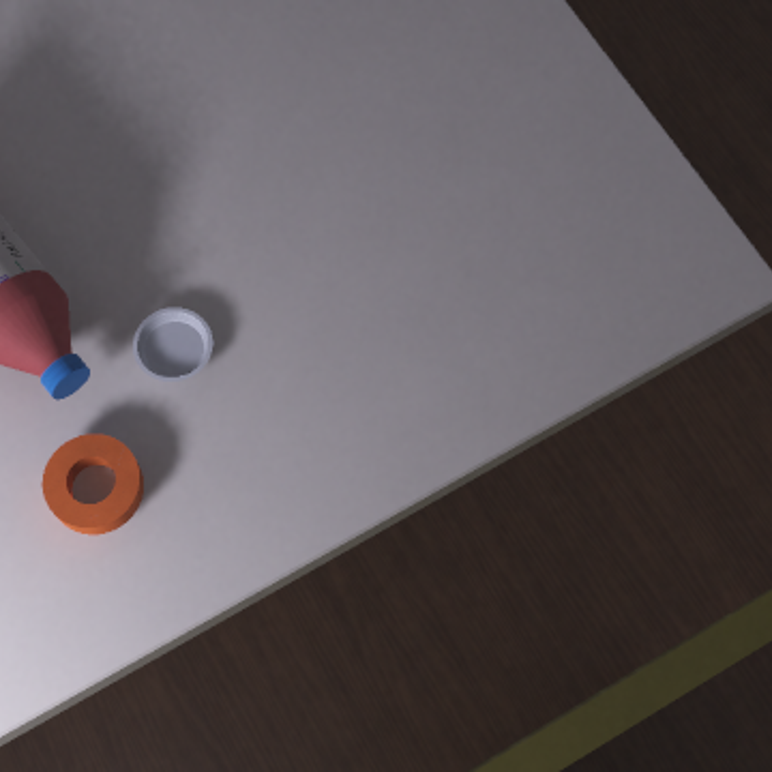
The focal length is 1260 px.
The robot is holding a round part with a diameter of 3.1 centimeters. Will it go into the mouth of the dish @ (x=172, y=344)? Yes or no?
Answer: Yes.
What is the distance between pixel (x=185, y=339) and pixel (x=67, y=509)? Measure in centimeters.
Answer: 14.2 centimeters.
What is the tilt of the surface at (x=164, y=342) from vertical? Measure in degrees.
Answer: 89 deg.
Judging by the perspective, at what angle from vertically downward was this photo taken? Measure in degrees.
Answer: 20 deg.
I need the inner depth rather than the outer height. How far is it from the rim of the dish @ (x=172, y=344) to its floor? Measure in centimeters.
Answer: 0.8 centimeters.
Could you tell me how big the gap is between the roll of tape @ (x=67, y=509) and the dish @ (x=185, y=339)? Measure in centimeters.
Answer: 5.0 centimeters.
